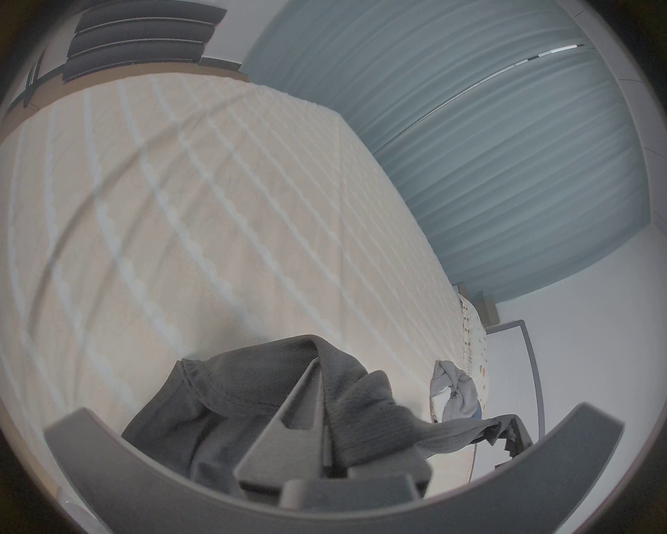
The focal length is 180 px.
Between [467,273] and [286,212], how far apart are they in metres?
1.672

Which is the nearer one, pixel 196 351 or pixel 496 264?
pixel 196 351

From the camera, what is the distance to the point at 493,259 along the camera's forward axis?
117.0 cm

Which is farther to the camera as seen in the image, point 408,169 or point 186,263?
point 408,169

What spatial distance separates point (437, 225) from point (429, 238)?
128 millimetres

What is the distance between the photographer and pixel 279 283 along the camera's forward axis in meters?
0.238

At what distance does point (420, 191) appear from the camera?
3.858ft

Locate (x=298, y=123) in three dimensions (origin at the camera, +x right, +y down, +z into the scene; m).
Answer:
(-0.106, -0.445, 0.469)

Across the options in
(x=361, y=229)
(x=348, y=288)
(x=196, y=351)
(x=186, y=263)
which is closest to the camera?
(x=196, y=351)

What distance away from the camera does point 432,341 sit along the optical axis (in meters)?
0.540

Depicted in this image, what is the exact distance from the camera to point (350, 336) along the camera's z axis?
0.290 meters

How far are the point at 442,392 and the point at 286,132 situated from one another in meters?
0.848

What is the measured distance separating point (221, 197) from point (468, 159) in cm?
140.8

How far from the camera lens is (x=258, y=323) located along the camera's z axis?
0.197 metres

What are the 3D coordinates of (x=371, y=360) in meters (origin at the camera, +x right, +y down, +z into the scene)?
(0.072, 0.173, 0.304)

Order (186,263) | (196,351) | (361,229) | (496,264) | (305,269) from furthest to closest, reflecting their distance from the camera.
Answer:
(496,264) → (361,229) → (305,269) → (186,263) → (196,351)

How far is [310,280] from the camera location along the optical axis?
277 millimetres

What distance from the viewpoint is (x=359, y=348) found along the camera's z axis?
0.294 meters

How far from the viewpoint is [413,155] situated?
1064 mm

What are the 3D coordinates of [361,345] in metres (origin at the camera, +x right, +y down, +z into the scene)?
(0.051, 0.140, 0.300)

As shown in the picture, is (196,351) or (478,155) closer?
(196,351)

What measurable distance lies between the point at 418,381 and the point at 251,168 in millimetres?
611

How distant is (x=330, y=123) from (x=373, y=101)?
63.7 cm
